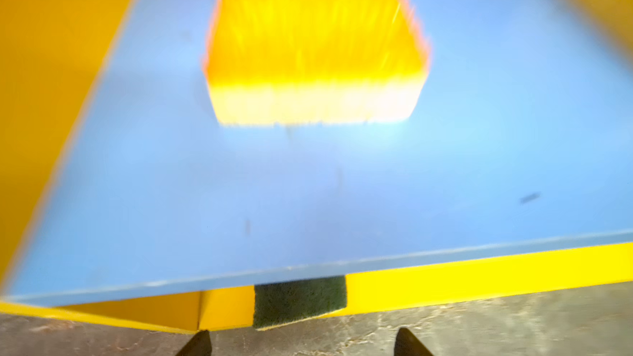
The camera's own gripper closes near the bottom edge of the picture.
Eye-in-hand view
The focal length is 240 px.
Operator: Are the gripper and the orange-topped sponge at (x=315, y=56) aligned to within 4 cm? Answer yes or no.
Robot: no
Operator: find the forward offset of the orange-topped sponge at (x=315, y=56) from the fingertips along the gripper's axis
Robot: 28 mm
